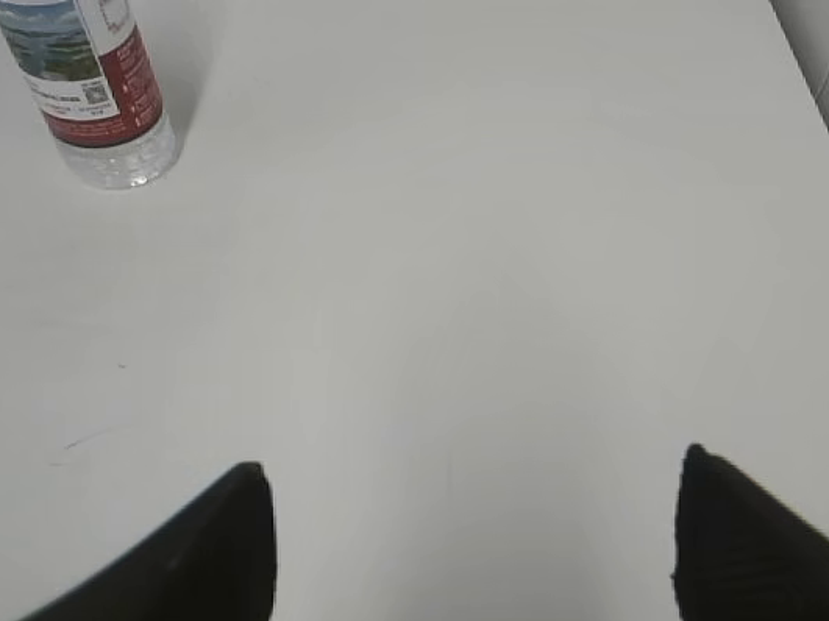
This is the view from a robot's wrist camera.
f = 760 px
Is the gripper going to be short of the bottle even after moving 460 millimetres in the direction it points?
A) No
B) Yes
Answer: A)
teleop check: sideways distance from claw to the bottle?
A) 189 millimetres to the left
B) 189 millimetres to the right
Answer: A)
